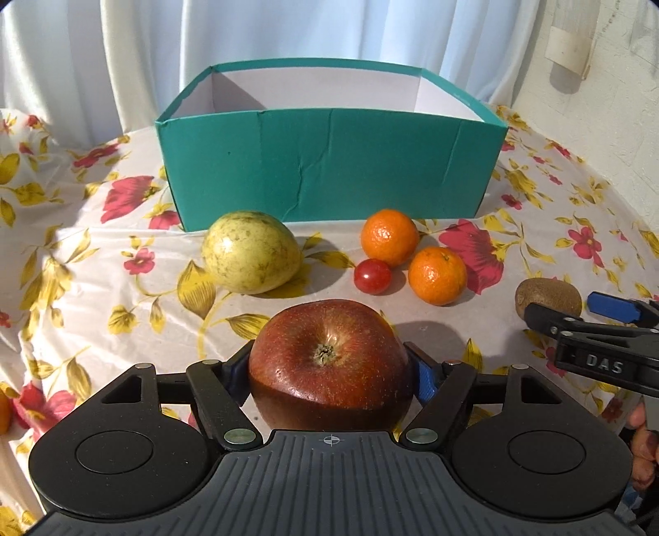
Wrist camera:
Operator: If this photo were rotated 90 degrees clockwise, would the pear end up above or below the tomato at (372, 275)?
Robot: above
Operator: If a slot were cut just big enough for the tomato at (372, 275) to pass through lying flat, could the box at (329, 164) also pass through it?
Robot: no
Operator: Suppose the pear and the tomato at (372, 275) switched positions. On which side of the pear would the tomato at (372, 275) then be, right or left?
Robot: left
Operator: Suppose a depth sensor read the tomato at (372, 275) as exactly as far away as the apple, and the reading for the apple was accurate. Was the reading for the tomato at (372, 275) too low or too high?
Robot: too low
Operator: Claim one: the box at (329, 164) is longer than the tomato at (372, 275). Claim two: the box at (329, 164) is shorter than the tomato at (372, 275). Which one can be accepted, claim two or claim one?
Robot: claim one
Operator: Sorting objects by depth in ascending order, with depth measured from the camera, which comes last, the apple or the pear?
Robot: the pear
